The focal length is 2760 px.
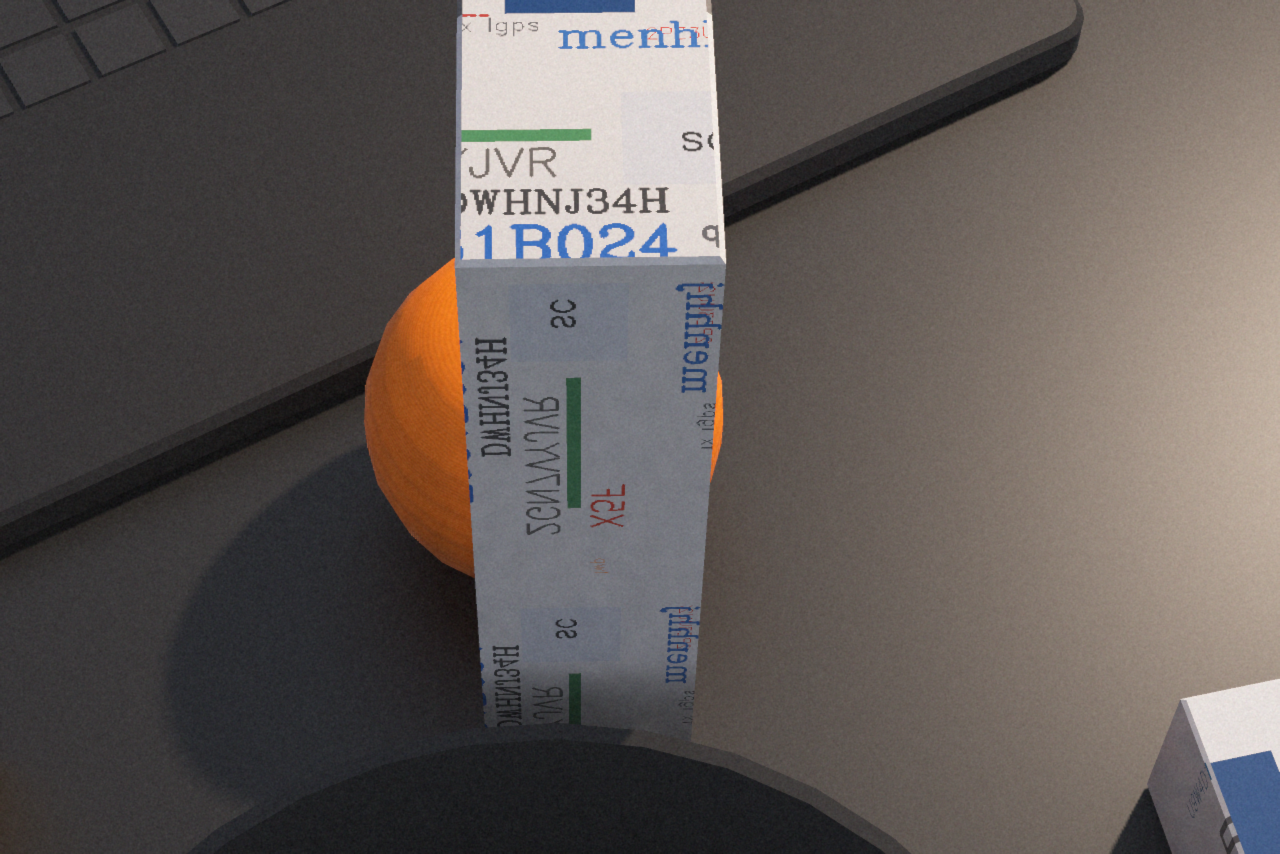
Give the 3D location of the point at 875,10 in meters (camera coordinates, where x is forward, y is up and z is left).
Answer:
(0.652, 0.098, -0.056)

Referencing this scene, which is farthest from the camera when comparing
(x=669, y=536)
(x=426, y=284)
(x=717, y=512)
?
(x=717, y=512)

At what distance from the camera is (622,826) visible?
1.572 ft

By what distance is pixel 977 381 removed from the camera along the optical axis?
61.0cm

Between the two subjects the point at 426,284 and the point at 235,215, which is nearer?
the point at 426,284

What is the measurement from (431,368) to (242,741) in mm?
88

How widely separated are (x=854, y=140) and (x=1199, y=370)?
0.094m

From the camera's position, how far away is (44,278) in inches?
23.84

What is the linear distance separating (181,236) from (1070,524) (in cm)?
20.5

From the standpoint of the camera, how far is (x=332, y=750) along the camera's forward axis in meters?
0.558

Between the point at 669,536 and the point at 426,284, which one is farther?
the point at 426,284

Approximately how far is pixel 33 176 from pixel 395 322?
0.117m

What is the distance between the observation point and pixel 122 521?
1.923ft

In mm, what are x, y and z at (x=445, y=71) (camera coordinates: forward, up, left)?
(639, 82, 45)

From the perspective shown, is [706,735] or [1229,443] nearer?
[706,735]

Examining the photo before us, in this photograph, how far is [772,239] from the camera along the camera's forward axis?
2.066 feet

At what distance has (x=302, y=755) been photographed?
557 millimetres

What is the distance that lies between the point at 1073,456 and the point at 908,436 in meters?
0.036

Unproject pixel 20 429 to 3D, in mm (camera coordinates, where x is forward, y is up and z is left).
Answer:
(584, -1, 131)

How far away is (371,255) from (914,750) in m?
0.163

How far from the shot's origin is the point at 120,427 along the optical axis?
1.919 ft

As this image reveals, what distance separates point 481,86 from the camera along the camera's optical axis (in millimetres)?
385

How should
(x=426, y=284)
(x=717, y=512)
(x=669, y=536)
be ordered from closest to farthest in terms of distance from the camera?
(x=669, y=536), (x=426, y=284), (x=717, y=512)
